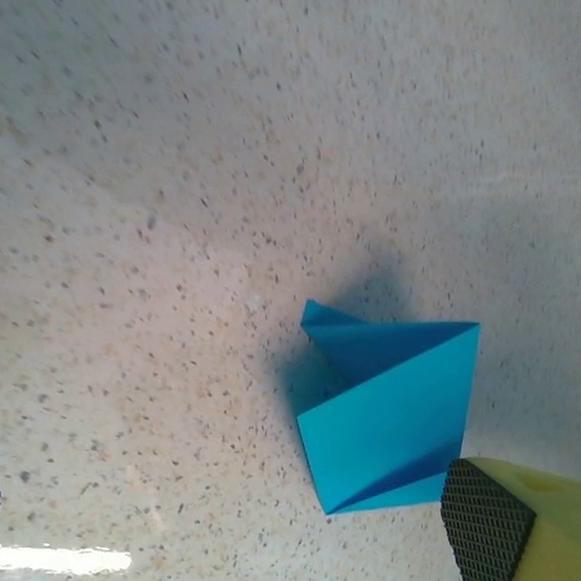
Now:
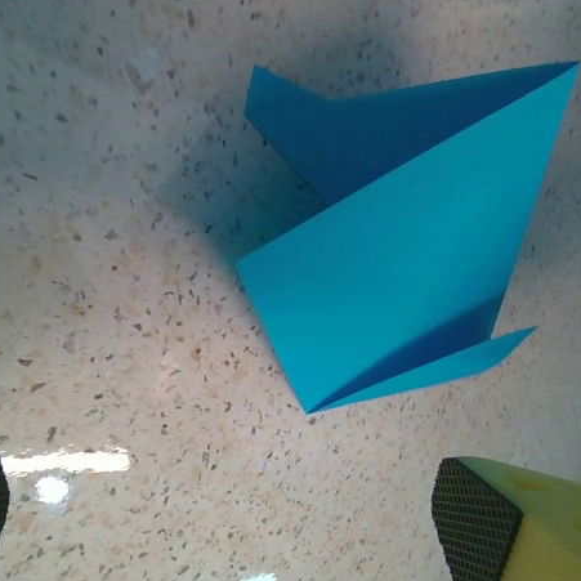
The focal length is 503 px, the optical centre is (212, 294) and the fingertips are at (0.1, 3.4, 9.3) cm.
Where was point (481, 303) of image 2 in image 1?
[444, 445]
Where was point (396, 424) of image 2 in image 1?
[388, 532]
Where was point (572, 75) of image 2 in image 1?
[478, 328]
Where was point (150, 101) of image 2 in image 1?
[252, 321]
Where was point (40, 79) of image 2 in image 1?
[204, 315]
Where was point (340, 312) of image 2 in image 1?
[351, 446]
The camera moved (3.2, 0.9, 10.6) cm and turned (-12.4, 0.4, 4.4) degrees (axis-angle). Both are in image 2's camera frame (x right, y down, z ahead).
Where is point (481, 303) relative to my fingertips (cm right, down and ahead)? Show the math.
In image 1: (444, 445)
Lens distortion: small
With the camera's turn undone = (444, 445) rotated by (12.4, -0.4, -4.4) degrees = (438, 315)
Parallax in x = 438 - 481 = -43 px
Pixels from centre = 438 - 212 = 226 px
Depth = (focal length * move right - pixels from centre * move ahead) / parallax = (503 * 3.2 - 226 * 10.6) / (-43) = (1609.6 - 2395.6) / (-43) = -786 / (-43) = 18.3 cm
Right of the camera = (x - centre x) * depth / focal length = (481 - 212) * 18.3 / 503 = 9.8 cm
Down from the camera = (y - centre y) * depth / focal length = (303 - 294) * 18.3 / 503 = 0.3 cm
Offset = (right, down, depth) - fingertips = (9.8, 0.3, 18.3) - (0.1, 3.4, 9.3) = (9.7, -3.1, 9.0) cm
Between the fingers? no
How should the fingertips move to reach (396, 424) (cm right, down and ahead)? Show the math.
In image 1: (388, 532)
Lens distortion: small
With the camera's turn undone = (388, 532) rotated by (12.4, -0.4, -4.4) degrees = (384, 396)
Parallax in y = 396 - 424 = -28 px
Pixels from centre = 396 - 294 = 102 px
Depth = (focal length * move down - pixels from centre * move ahead) / parallax = (503 * 0.9 - 102 * 10.6) / (-28) = (452.7 - 1081.2) / (-28) = -628.5 / (-28) = 22.4 cm
Right of the camera = (x - centre x) * depth / focal length = (396 - 212) * 22.4 / 503 = 8.2 cm
Down from the camera = (y - centre y) * depth / focal length = (424 - 294) * 22.4 / 503 = 5.8 cm
Offset = (right, down, depth) - fingertips = (8.2, 5.8, 22.4) - (0.1, 3.4, 9.3) = (8.1, 2.4, 13.1) cm
Between the fingers? no
